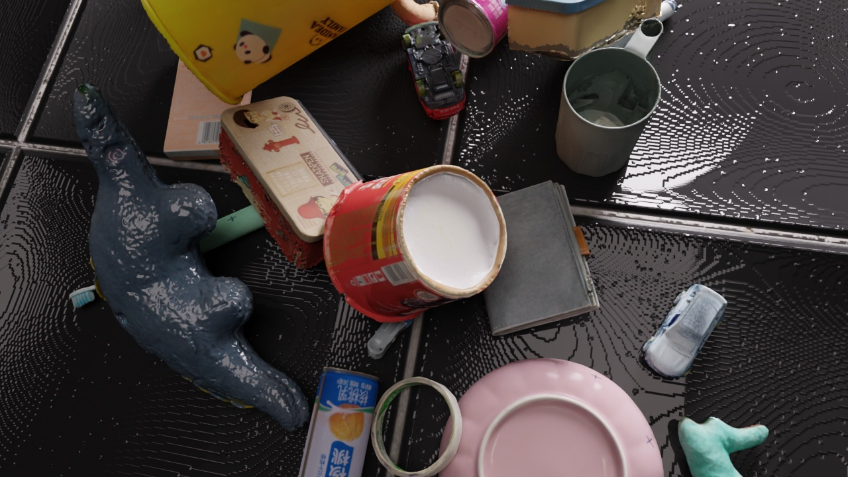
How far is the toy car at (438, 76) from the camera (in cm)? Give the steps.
Endpoints: (425, 22), (454, 115)
Physical size: about 10.4 cm
Size in the image = sqrt((454 - 425)^2 + (115 - 22)^2) = 97 px
Focal length: about 610 px
Distance from the camera = focal length * physical size / size in the image = 610 * 10.4 / 97 = 65.4 cm
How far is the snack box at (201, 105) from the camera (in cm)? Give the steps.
Endpoints: (183, 62), (166, 156)
Physical size: about 10.7 cm
Size in the image = sqrt((183 - 166)^2 + (156 - 62)^2) = 96 px
Distance from the camera = focal length * physical size / size in the image = 610 * 10.7 / 96 = 68.0 cm
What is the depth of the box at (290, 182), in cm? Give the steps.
Endpoints: (220, 116), (323, 260)
Physical size: about 17.6 cm
Size in the image = sqrt((323 - 220)^2 + (260 - 116)^2) = 177 px
Distance from the camera = focal length * physical size / size in the image = 610 * 17.6 / 177 = 60.7 cm
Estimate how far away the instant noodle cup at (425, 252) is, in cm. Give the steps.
Endpoints: (323, 241), (507, 241)
Physical size: about 15.9 cm
Size in the image = 507 - 323 = 184 px
Distance from the camera = focal length * physical size / size in the image = 610 * 15.9 / 184 = 52.7 cm
